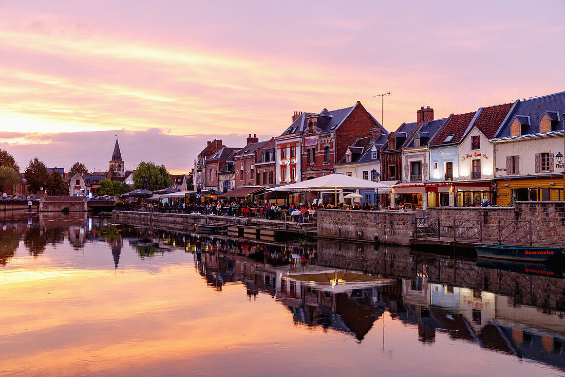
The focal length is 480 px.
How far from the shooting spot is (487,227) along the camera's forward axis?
23984 mm

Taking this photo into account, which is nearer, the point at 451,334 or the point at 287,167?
the point at 451,334

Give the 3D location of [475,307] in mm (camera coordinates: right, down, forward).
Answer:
(5362, 3290, 13398)

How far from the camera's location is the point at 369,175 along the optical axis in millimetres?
49125

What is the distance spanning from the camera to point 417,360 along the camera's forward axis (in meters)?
9.19

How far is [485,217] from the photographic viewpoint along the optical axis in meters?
24.1

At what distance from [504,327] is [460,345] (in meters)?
2.02

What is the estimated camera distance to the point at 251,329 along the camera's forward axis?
37.1 ft

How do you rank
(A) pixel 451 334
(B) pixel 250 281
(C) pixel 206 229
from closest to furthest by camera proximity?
(A) pixel 451 334 → (B) pixel 250 281 → (C) pixel 206 229

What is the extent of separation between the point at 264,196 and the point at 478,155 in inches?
699

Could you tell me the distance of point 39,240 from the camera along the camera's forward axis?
34.6 m

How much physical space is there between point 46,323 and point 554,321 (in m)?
12.3

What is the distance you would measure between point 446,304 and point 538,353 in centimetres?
435

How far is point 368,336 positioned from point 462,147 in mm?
32787

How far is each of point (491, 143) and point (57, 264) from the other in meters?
31.7

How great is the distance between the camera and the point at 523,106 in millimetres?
38469

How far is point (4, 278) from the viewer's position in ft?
59.8

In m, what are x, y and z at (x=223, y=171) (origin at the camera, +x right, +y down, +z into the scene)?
(-9.18, -2.70, 74.75)

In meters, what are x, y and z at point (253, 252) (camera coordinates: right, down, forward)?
(-1.65, 3.61, 27.41)

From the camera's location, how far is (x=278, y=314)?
1281 centimetres

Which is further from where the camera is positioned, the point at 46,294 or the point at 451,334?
the point at 46,294

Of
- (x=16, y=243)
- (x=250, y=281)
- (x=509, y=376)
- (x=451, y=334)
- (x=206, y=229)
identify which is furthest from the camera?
(x=206, y=229)

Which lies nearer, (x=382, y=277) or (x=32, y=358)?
(x=32, y=358)
